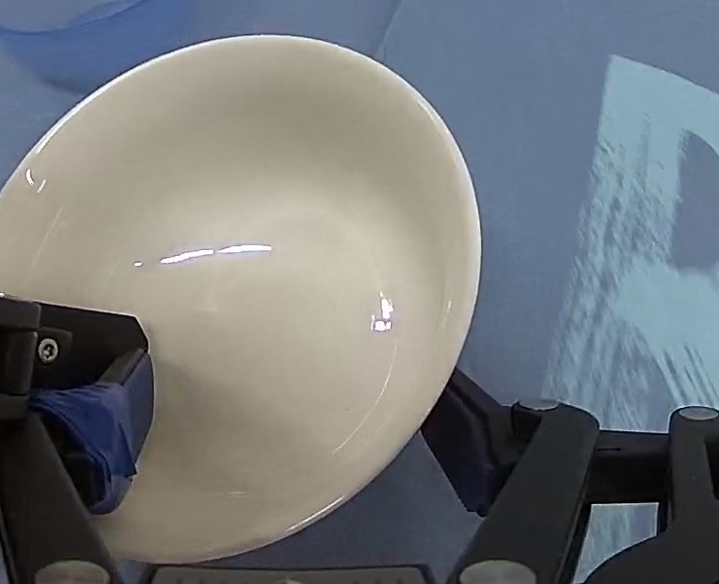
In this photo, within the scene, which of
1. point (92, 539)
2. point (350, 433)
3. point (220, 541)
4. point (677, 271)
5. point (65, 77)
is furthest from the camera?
point (65, 77)

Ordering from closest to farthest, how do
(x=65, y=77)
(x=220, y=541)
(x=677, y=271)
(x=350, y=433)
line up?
(x=220, y=541) → (x=350, y=433) → (x=677, y=271) → (x=65, y=77)

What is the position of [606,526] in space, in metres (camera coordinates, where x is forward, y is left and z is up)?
(0.175, -0.064, -0.062)

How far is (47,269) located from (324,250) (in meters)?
0.058

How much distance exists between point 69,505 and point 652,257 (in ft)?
0.660

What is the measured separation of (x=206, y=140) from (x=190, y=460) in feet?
0.218

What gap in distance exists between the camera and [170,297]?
15.3cm

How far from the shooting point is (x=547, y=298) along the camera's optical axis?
219mm

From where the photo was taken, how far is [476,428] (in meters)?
0.106

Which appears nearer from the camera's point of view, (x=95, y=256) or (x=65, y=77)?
(x=95, y=256)

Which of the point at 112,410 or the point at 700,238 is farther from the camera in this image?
the point at 700,238

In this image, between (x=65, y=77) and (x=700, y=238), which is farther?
(x=65, y=77)

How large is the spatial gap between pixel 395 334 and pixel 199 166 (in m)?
0.055

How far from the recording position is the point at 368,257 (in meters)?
0.148

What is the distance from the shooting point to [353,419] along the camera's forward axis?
13.7cm

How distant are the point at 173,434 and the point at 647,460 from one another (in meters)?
0.090

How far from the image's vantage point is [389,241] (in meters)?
0.144

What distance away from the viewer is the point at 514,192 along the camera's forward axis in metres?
0.239

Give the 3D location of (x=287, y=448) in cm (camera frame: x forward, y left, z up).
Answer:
(13.7, 1.3, -3.0)

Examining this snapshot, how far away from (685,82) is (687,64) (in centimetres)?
1.2

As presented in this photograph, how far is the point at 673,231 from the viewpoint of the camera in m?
0.229

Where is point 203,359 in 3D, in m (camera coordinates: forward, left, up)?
(0.148, 0.032, -0.014)

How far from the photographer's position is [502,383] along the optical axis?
0.206m
